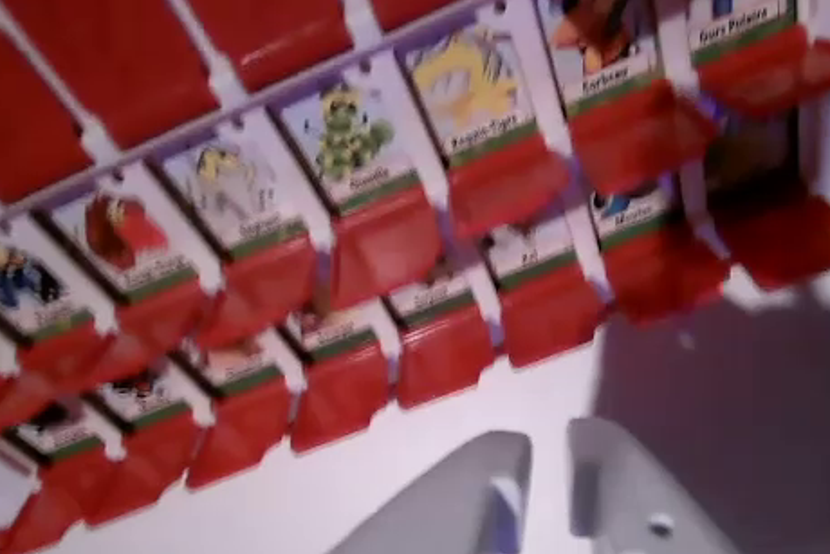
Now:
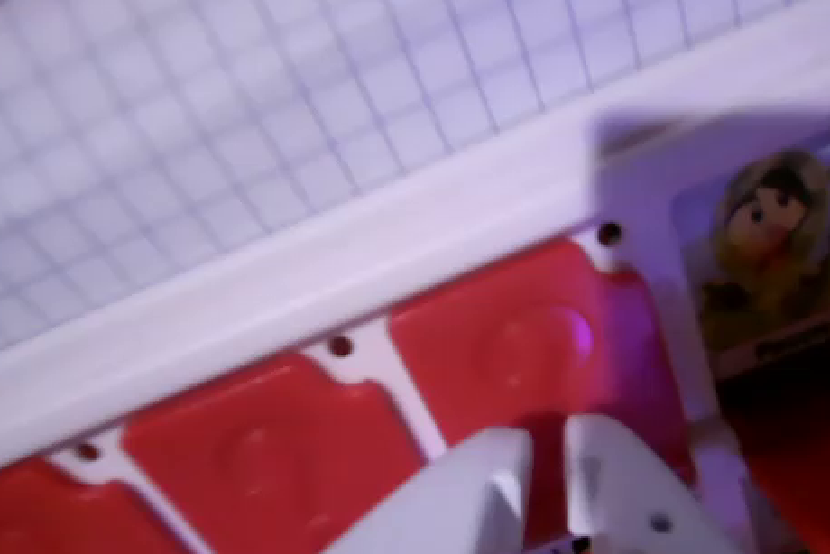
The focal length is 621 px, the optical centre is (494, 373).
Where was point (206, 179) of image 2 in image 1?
out of view
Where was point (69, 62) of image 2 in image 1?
out of view
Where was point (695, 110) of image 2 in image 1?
out of view
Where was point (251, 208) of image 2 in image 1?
out of view
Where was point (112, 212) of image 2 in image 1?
out of view
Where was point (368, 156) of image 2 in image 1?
out of view
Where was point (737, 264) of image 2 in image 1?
out of view
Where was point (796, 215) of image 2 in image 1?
out of view
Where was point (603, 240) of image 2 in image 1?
out of view
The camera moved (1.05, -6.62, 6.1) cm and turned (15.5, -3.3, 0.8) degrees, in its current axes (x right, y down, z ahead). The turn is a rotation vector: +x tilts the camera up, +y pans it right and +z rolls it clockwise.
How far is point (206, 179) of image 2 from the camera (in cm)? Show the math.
In image 1: out of view, so can't triangulate
Estimated depth ≈ 6.0 cm
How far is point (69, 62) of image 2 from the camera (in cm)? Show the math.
In image 1: out of view, so can't triangulate
Estimated depth ≈ 5.4 cm
